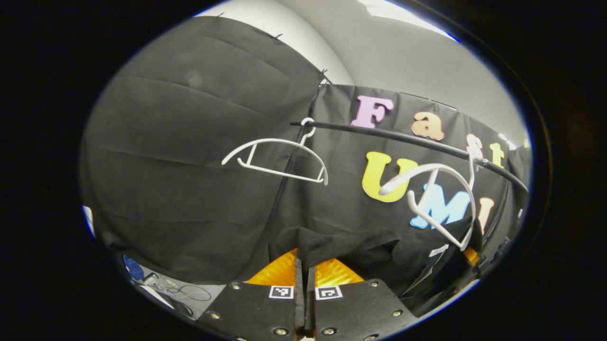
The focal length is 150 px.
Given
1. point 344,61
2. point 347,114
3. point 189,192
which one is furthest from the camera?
point 344,61

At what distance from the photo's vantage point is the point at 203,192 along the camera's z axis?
678 millimetres

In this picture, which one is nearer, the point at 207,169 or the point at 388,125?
the point at 207,169

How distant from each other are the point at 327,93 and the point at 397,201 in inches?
44.12

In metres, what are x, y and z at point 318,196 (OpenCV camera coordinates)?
(0.103, 0.169, 0.929)

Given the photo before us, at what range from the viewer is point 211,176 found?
697mm

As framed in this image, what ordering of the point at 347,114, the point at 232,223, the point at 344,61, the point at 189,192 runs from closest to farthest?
the point at 189,192 → the point at 232,223 → the point at 347,114 → the point at 344,61

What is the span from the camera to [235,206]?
0.840 meters

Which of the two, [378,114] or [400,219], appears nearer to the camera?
[400,219]

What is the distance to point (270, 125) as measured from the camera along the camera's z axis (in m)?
0.913

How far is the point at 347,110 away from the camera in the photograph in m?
1.090

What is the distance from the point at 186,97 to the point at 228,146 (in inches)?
15.68

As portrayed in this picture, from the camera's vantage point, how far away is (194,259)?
0.649 meters

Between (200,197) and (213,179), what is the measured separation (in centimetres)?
13.4

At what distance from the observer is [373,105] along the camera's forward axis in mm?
1005

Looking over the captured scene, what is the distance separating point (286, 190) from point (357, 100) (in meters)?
1.009

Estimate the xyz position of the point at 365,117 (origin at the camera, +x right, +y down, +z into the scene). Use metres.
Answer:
(0.492, -0.493, 1.028)

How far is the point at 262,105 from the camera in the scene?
0.826 meters

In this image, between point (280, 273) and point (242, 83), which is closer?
point (280, 273)

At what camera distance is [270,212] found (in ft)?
3.391

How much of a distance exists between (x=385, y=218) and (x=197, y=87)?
1.268 m

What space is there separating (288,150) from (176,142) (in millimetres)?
745

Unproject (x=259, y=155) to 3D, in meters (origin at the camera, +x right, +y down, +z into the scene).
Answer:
(-0.264, -0.122, 0.900)
